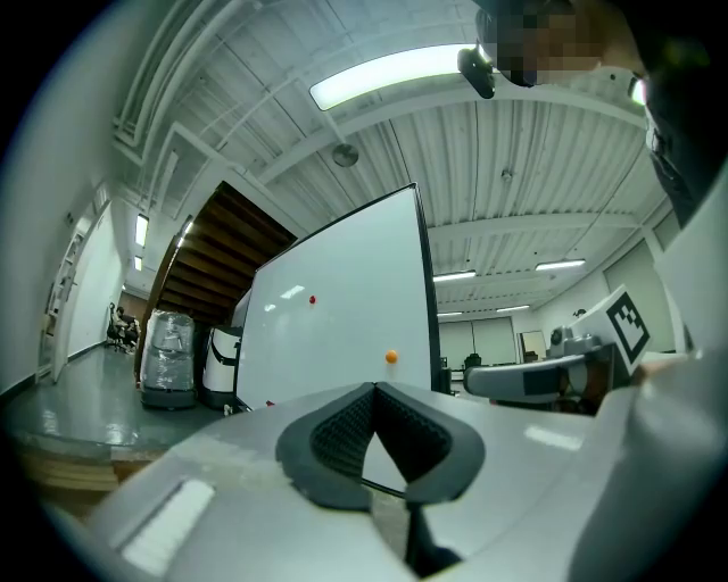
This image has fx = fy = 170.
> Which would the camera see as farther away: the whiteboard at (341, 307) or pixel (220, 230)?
pixel (220, 230)
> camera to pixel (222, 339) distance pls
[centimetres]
171.7
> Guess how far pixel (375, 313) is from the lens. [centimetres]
45.1
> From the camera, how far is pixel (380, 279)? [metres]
0.476
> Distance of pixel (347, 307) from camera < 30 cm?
No
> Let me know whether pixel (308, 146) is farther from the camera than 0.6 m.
Yes
